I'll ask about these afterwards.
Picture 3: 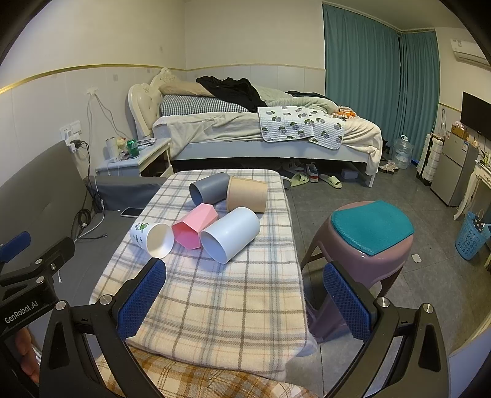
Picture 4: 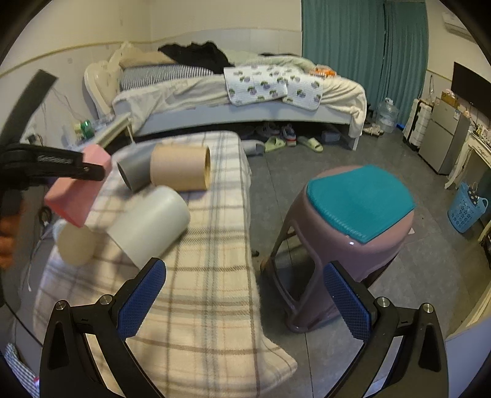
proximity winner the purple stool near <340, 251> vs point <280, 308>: purple stool near <340, 251>
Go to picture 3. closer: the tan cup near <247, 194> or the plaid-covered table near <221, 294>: plaid-covered table
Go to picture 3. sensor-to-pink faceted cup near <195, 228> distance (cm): 33.7
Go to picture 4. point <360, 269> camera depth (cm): 31.3
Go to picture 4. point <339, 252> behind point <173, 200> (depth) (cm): 8.9
